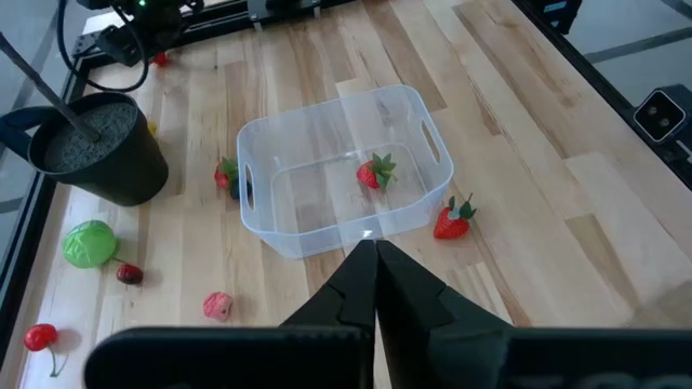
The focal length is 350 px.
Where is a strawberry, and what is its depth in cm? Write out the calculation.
Pixel: (452, 219)
Endpoints: (441, 210), (467, 221)
Size in pixels = sqrt((467 - 441)**2 + (221 - 210)**2) = 28 px
Actual size ~ 2.7 cm
Depth = focal length * actual size / size in pixels = 350 * 2.7 / 28 = 33.8 cm
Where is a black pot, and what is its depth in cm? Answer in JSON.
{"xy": [125, 177], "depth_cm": 38.5}
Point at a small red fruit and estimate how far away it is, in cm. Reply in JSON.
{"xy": [131, 276], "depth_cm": 36.3}
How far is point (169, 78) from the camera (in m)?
0.562
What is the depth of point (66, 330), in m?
0.354
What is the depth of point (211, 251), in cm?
38.2
